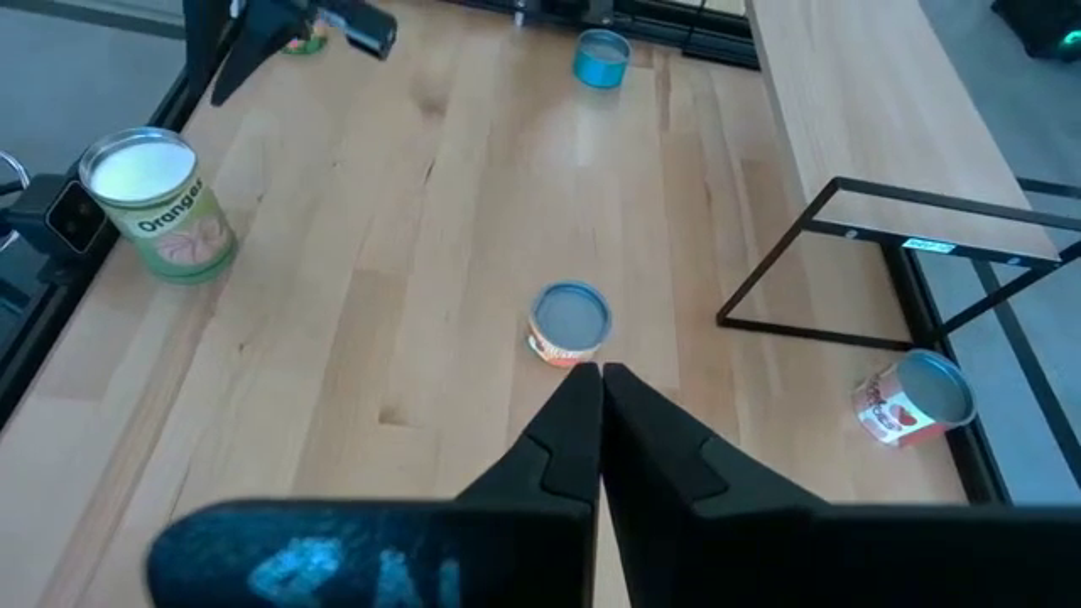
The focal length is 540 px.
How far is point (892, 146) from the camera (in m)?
0.430
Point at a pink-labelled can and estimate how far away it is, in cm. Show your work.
Position in the image: (914, 402)
Opposite edges: (867, 430), (961, 373)
Size in pixels = sqrt((961 - 867)^2 + (430 - 373)^2) = 110 px
True size: about 8.5 cm
Depth = focal length * true size / size in pixels = 540 * 8.5 / 110 = 41.7 cm
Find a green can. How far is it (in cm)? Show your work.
Position in the image: (141, 178)
Opposite edges: (123, 233), (198, 176)
Size in pixels = sqrt((198 - 123)^2 + (233 - 176)^2) = 94 px
True size: about 6.5 cm
Depth = focal length * true size / size in pixels = 540 * 6.5 / 94 = 37.3 cm
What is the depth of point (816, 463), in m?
0.436
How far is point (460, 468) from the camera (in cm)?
38.9
